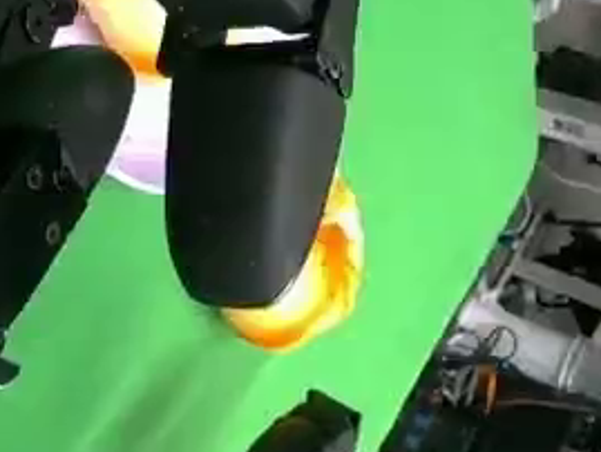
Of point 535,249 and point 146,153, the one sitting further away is point 535,249.
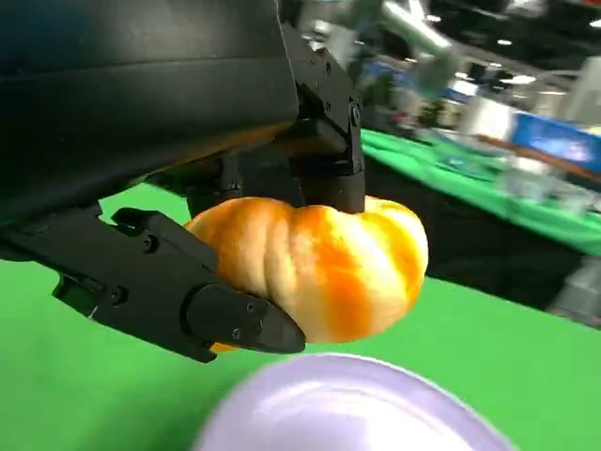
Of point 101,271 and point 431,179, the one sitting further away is point 431,179.
